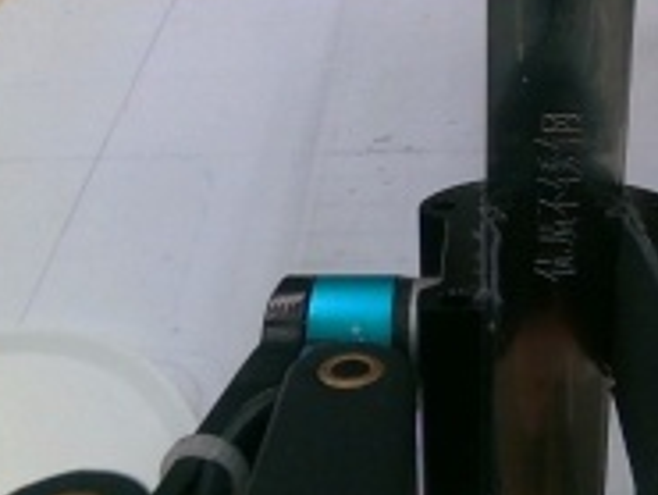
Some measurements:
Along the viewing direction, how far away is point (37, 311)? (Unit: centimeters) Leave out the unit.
40.1
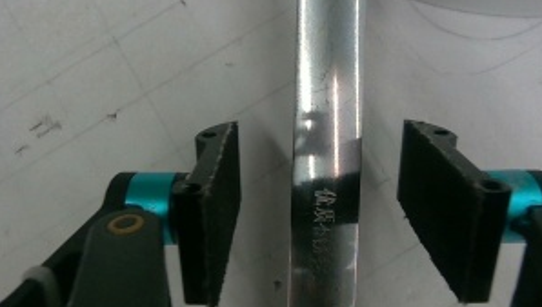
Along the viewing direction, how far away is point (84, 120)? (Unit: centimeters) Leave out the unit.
11.9
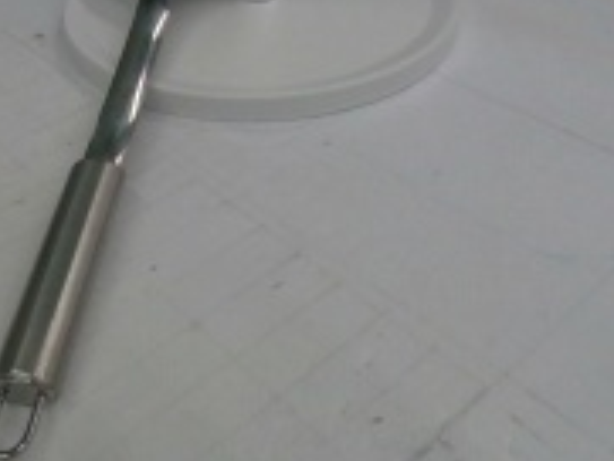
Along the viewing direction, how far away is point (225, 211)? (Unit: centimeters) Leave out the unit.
28.2
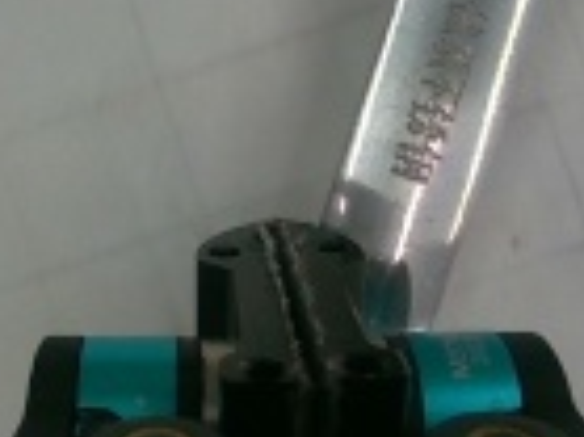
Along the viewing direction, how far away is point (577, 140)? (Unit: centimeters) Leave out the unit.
12.7
